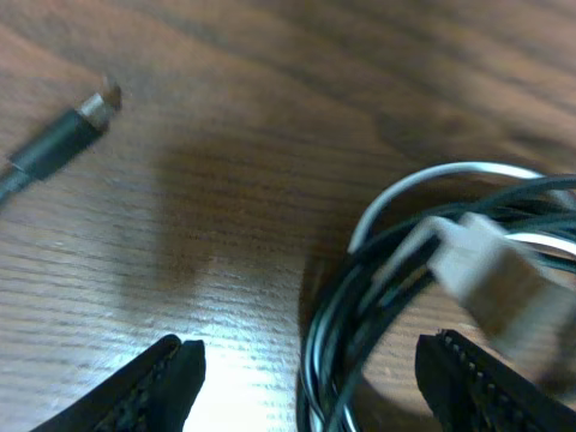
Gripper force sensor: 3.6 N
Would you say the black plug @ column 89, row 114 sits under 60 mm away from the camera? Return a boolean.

false

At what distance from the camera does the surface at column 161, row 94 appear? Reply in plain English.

Roughly 111 mm.

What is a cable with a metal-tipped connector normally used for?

It is used to connect devices so that power or data can pass between them.

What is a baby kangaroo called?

A joey

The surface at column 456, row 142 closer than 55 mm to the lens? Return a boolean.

false

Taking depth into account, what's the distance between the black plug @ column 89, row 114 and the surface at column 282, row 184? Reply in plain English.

approx 57 mm

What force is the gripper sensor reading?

3.6 N

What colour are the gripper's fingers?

Black

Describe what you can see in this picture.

A bundle of dark and white cables lies on a brown wooden surface, with a blurry pale connector close to the camera. Another dark connector with a metal tip is at the upper left. Two black gripper fingers reach in from the bottom edge.

